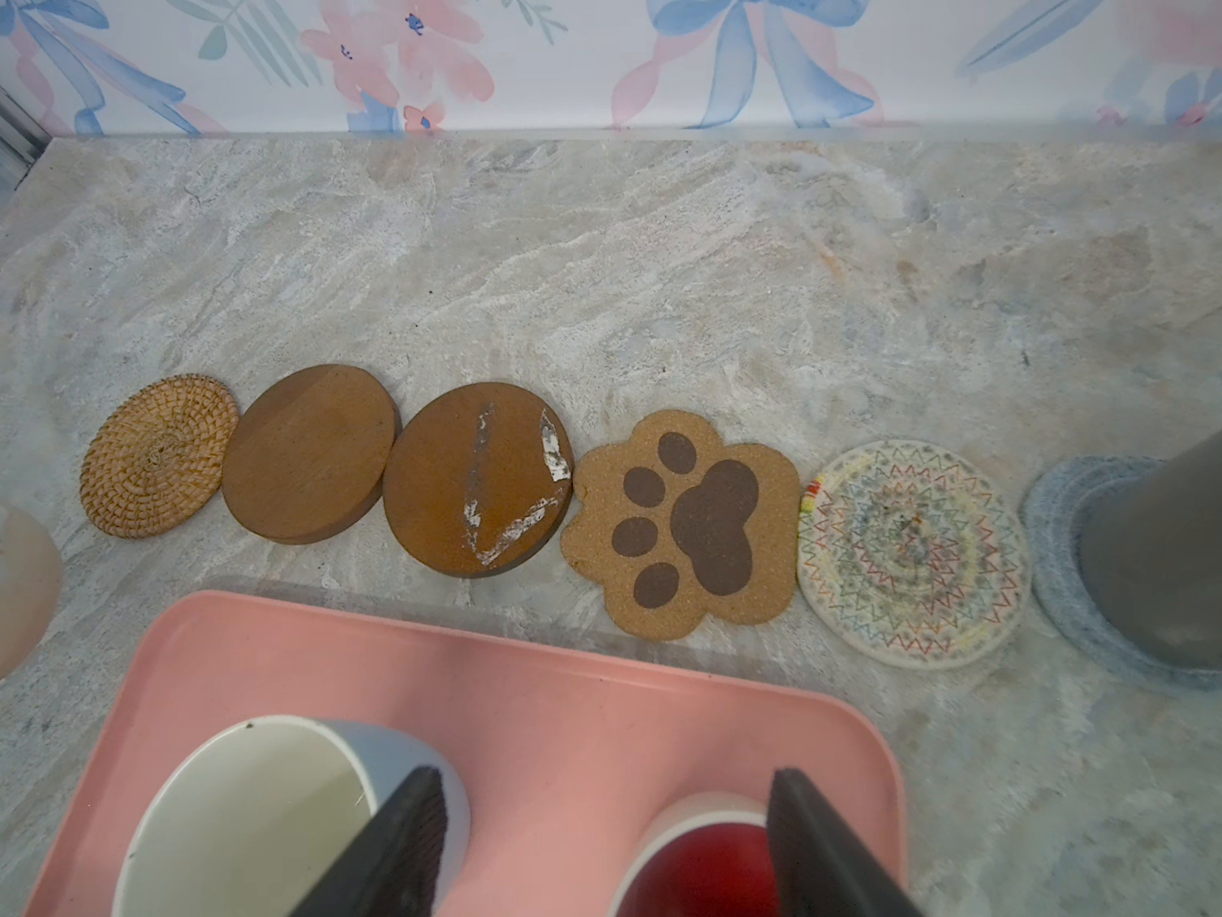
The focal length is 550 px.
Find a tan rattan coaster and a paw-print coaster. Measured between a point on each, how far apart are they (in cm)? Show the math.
Tan rattan coaster: at (156, 451), depth ≈ 35.4 cm
Paw-print coaster: at (681, 535), depth ≈ 29.0 cm
Gap across the image ≈ 33.4 cm
Depth gap = 35.4 - 29.0 = 6.4 cm
Straight-line distance = √(gap across the image² + depth gap²) = √(33.4² + 6.4²) = 34.0 cm
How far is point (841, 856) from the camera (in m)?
0.071
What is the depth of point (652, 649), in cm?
27.6
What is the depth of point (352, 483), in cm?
32.0
